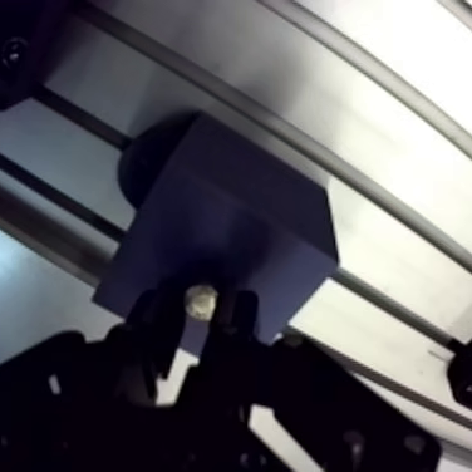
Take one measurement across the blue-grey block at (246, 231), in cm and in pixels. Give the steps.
Physical span ~ 7.6 cm
Endpoints: (138, 210), (335, 249)
Span in pixels = sqrt((335 - 138)**2 + (249 - 210)**2) = 201 px
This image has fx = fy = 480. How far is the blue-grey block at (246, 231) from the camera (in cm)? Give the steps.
Distance = focal length * physical span / span in pixels = 480 * 7.6 / 201 = 18.1 cm
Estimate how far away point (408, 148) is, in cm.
22.9
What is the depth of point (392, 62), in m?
0.208
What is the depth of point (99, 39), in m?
0.203
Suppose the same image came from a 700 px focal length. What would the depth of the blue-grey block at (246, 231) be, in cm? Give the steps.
Distance = focal length * physical span / span in pixels = 700 * 7.6 / 201 = 26.5 cm
